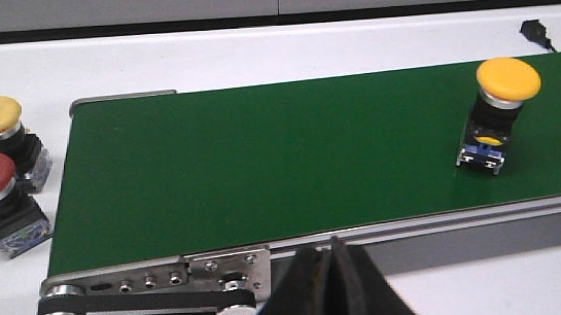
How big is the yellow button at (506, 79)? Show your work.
Actual span ≈ 3.8 cm
Endpoints: (478, 79), (539, 79)
Apparent span = 539 − 478 = 61 px
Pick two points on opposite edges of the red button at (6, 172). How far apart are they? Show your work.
Actual span ≈ 2.3 cm
Endpoints: (6, 155), (6, 187)
Apparent span = 187 − 155 = 32 px
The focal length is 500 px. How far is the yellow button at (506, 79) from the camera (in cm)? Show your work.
Depth = focal length × actual span ÷ apparent span = 500 × 3.8 ÷ 61 = 31.1 cm
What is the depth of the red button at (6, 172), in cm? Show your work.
Depth = focal length × actual span ÷ apparent span = 500 × 2.3 ÷ 32 = 35.9 cm
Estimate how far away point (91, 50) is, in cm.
53.6
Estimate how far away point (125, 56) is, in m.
0.533
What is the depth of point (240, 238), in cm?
31.4
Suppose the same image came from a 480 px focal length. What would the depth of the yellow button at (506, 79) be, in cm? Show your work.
Depth = focal length × actual span ÷ apparent span = 480 × 3.8 ÷ 61 = 29.9 cm
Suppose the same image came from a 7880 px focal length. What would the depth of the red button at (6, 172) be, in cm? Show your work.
Depth = focal length × actual span ÷ apparent span = 7880 × 2.3 ÷ 32 = 566.4 cm
